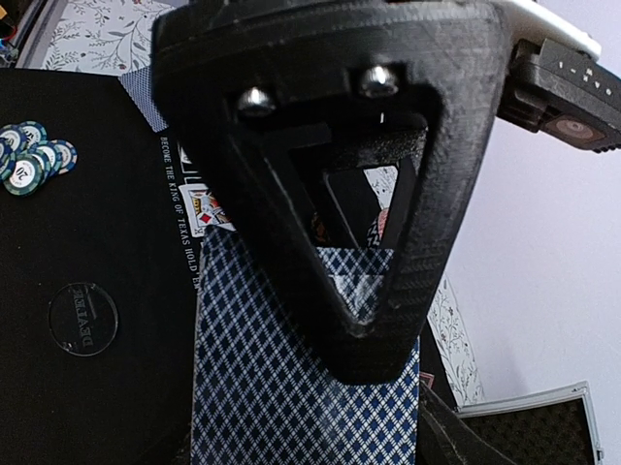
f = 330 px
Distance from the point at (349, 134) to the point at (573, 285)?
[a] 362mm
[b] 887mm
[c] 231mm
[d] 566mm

[d] 566mm

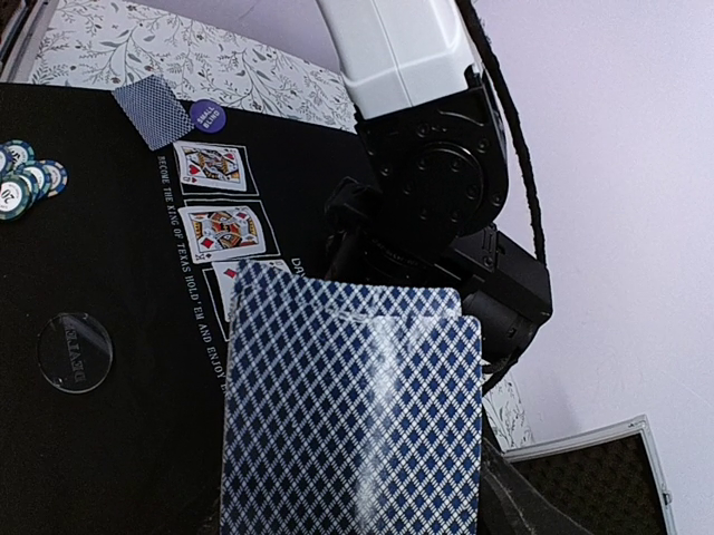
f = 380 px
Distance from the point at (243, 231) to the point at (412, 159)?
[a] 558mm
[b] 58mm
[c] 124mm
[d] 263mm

[d] 263mm

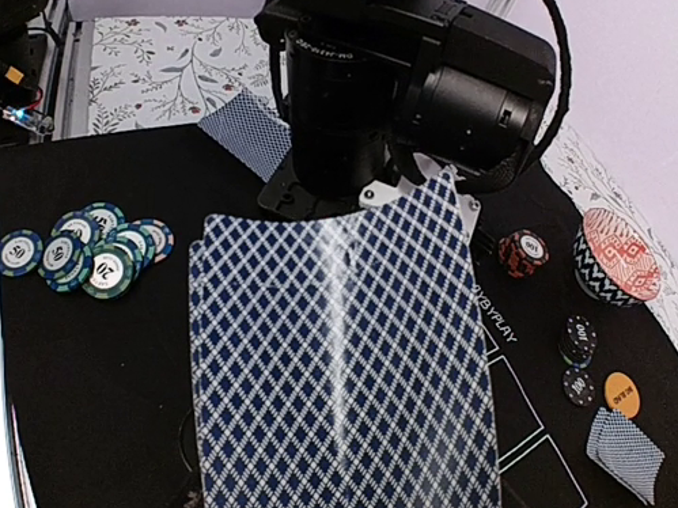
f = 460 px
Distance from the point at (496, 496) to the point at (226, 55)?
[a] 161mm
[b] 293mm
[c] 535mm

[c] 535mm

